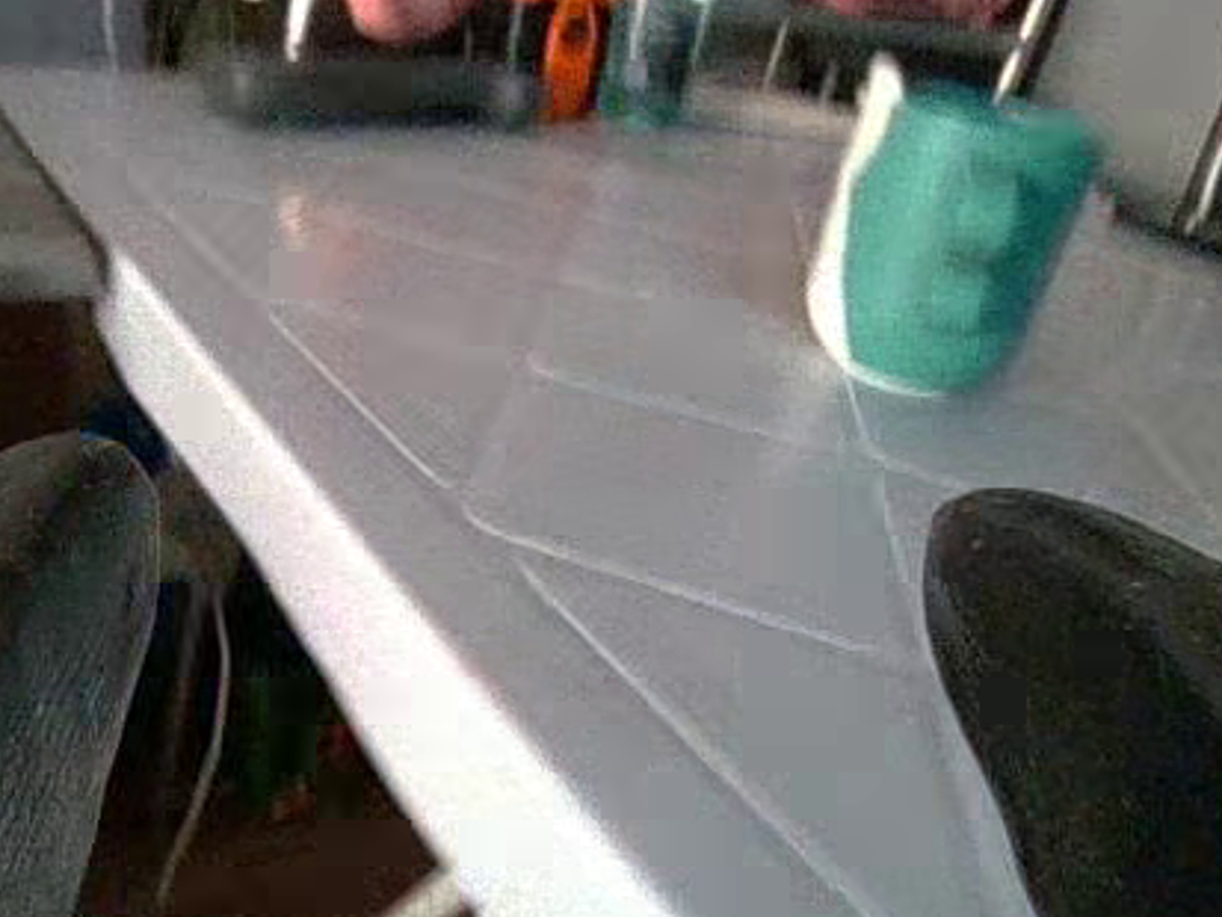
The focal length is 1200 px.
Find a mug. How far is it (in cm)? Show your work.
Pixel: (963, 187)
Endpoints: (832, 207), (1047, 273)
Apparent size = sqrt((1047 - 832)^2 + (273 - 207)^2) = 225 px
True size: about 7.2 cm
Distance from the camera = focal length * true size / apparent size = 1200 * 7.2 / 225 = 38.4 cm
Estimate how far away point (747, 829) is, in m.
0.211
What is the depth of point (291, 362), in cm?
36.3
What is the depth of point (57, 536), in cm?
8.2
